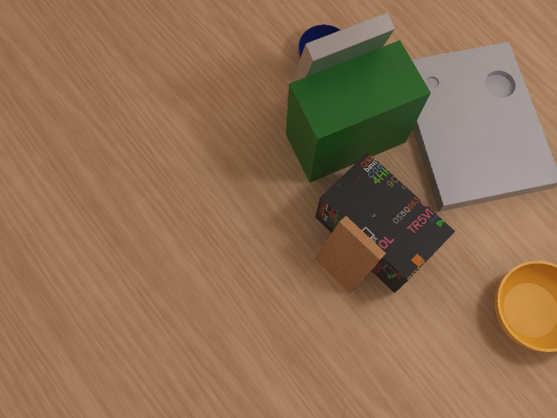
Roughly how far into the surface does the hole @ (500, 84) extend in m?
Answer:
0.009
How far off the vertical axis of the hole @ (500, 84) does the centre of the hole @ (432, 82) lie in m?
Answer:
0.081
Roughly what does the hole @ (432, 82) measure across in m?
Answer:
0.015
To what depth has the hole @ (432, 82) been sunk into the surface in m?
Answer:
0.004
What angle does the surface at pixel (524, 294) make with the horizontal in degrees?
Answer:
0
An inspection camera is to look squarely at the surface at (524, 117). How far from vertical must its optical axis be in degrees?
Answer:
0
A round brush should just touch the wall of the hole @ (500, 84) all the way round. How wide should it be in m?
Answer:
0.036
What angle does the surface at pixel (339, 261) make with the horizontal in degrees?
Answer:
70
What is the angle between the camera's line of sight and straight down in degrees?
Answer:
18
